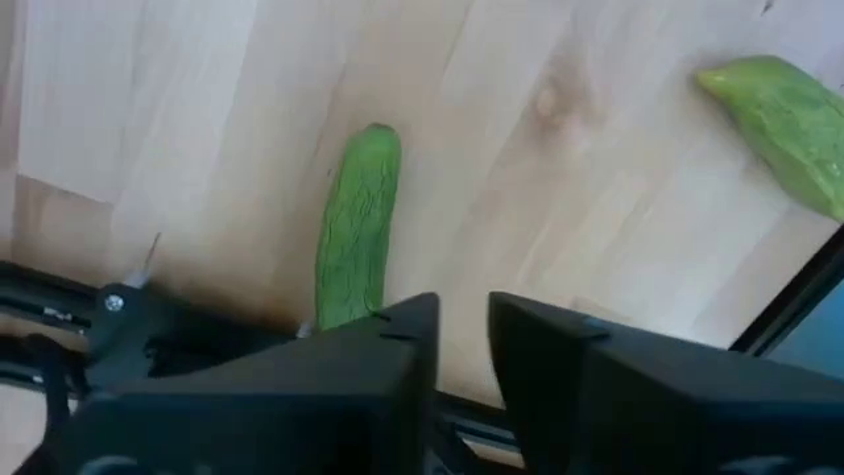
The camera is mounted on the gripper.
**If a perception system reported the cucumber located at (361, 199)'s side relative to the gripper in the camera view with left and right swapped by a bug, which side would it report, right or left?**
right

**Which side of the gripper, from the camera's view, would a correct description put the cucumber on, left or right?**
left

